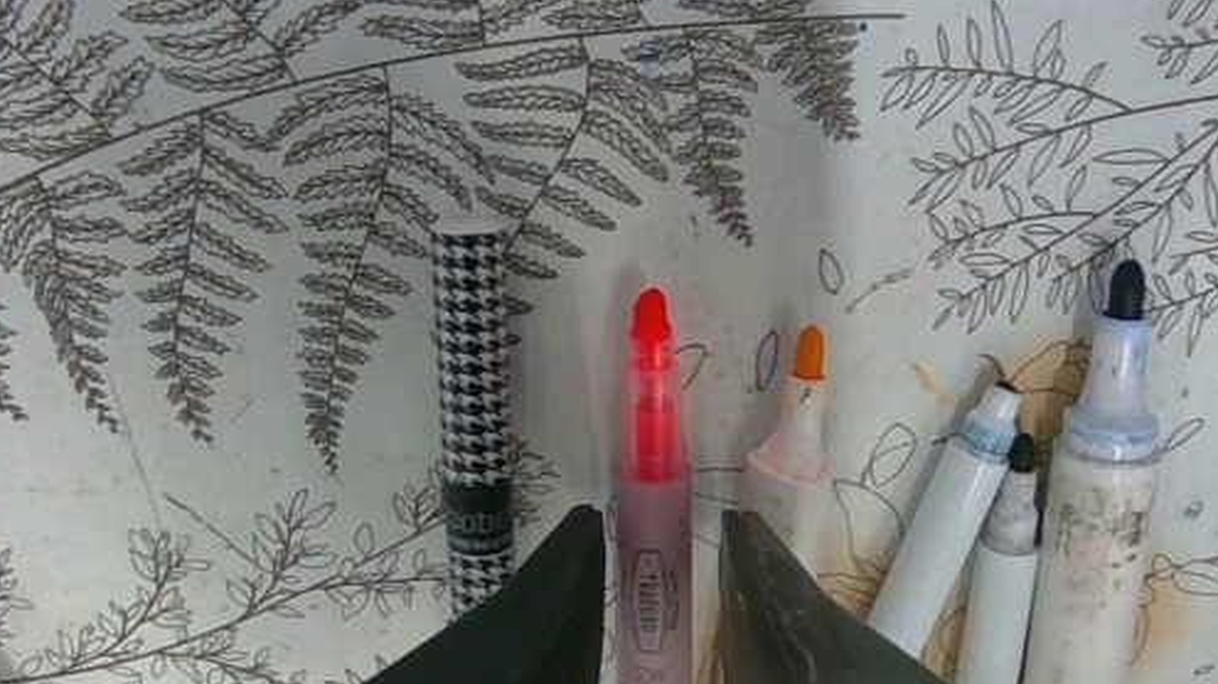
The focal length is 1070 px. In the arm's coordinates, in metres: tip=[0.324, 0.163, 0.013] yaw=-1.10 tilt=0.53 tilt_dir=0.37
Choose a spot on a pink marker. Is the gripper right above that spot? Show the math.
Pink marker: pixel (655, 628)
Spot straight below the gripper: (663, 536)
Gap right in the picture ~ -0.002 m
Gap up in the picture ~ -0.015 m
Picture right, in the arm's axes = (cos(yaw), sin(yaw)) = (cos(-1.10), sin(-1.10)) = (0.454, -0.891)
Picture up, in the arm's axes = (-sin(yaw), cos(yaw)) = (0.891, 0.454)
Move = gap right * picture right + gap up * picture up = -0.002 * (0.454, -0.891) + (-0.015) * (0.891, 0.454) = (-0.014, -0.005) m
Goal = tip + move = (0.324, 0.163) + (-0.014, -0.005) = (0.310, 0.158) m
Length of the move = sqrt((-0.014)**2 + (-0.005)**2) = 0.015 m
Lined up (within 0.02 m)? 0.015 < 0.02, so yes
